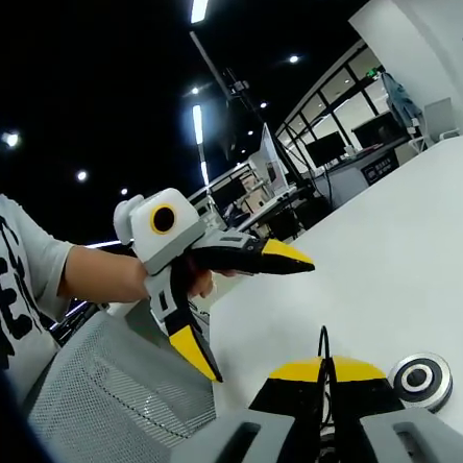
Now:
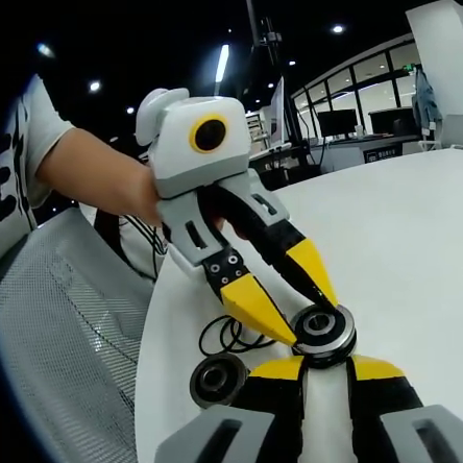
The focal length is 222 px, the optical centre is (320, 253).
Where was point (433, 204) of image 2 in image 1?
[460, 210]
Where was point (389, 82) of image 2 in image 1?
[359, 94]
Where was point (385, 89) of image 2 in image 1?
[357, 101]
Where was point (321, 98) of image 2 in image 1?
[302, 130]
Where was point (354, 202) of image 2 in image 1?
[384, 232]
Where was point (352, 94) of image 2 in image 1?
[330, 117]
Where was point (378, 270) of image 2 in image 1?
[442, 300]
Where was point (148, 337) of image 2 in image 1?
hidden
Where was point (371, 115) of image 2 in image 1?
[355, 131]
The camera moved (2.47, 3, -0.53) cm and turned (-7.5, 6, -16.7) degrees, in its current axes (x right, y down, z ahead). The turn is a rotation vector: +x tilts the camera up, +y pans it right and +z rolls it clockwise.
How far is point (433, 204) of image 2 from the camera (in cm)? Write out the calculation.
Match in image 1: (460, 210)
Lens distortion: too large to triangulate
Estimated depth ≈ 29.9 cm
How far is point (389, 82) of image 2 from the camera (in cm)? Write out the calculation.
Match in image 1: (359, 94)
Lens distortion: too large to triangulate
Estimated depth ≈ 273.4 cm
